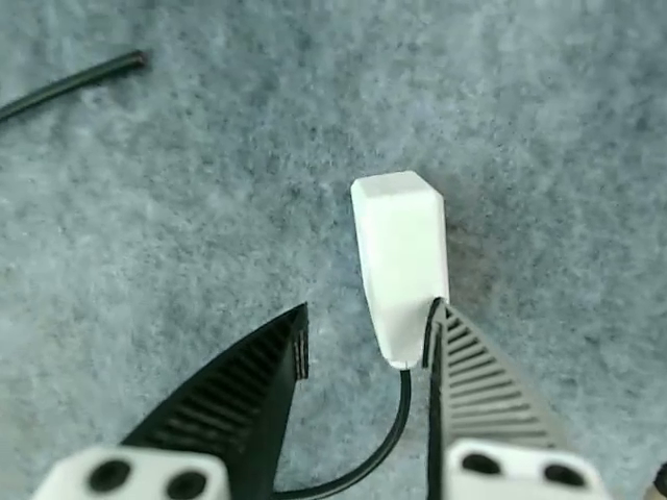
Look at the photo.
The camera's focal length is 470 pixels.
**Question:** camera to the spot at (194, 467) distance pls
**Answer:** Around 0.074 m

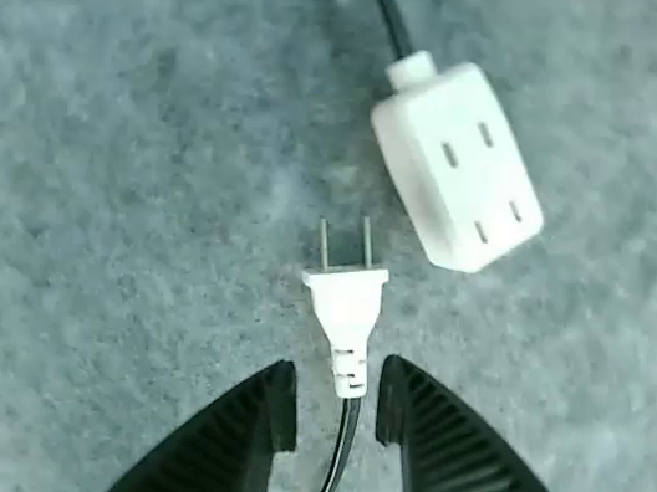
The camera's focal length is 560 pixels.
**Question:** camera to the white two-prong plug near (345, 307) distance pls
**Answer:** Around 0.148 m

